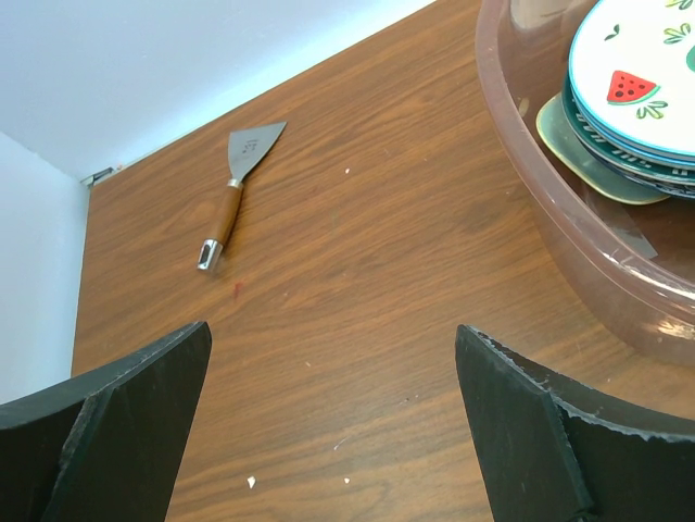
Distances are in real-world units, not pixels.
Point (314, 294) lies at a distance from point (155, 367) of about 12.3 inches.
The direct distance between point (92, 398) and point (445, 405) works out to 11.4 inches.
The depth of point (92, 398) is 3.2 inches.
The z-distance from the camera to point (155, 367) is 4.2 inches.
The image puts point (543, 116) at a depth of 14.6 inches.
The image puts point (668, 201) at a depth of 13.0 inches.
